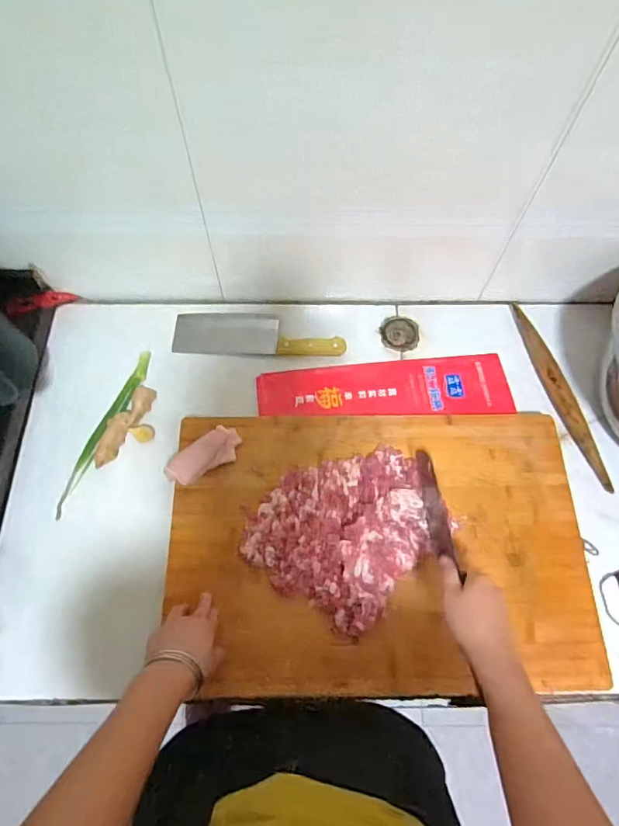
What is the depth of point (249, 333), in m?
0.802
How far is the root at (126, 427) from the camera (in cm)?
73.2
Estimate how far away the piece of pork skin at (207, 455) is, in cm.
69.2
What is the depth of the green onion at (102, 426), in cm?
73.7
